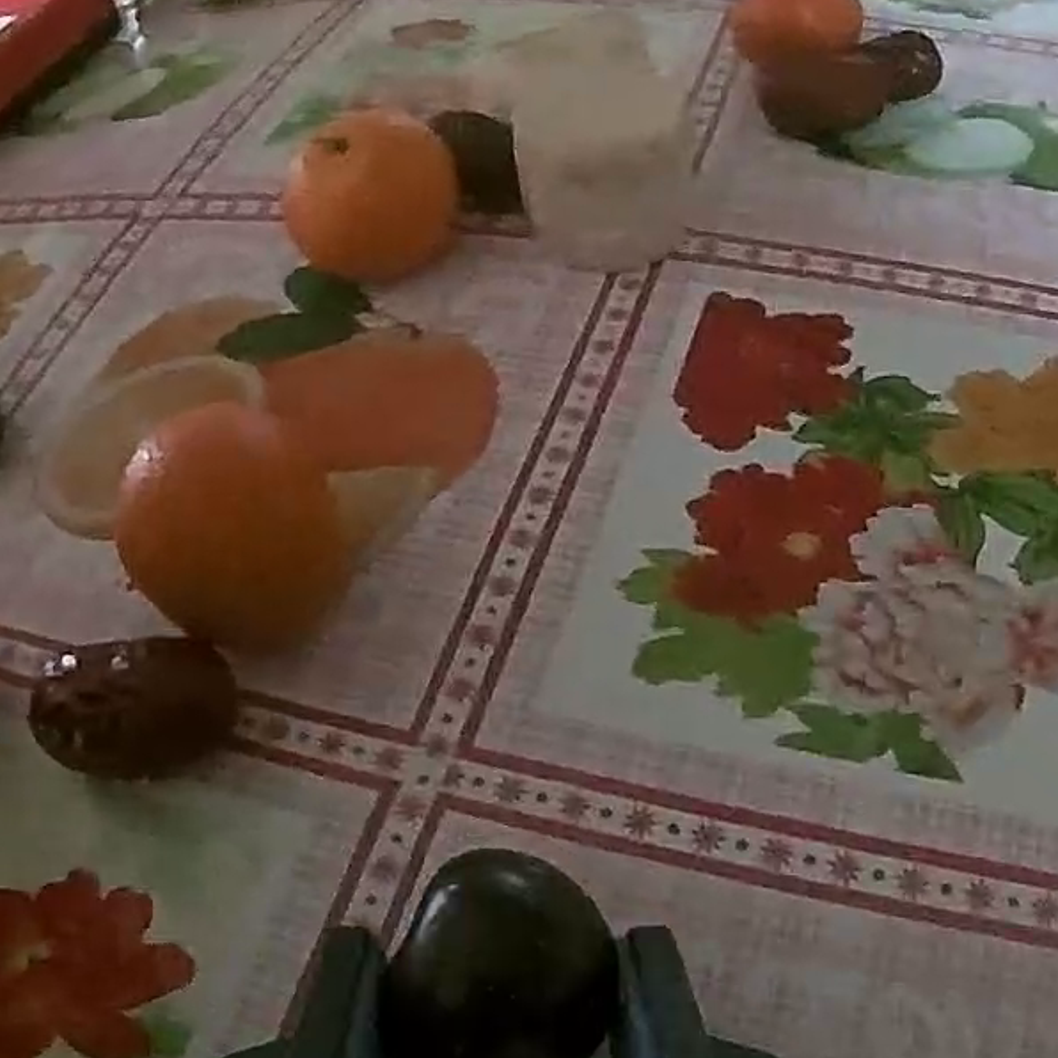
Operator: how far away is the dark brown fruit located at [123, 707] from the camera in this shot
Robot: ~14.9cm
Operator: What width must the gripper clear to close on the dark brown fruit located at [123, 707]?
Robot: ~2.0cm
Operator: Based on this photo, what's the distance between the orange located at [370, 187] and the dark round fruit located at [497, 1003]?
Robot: ~15.3cm
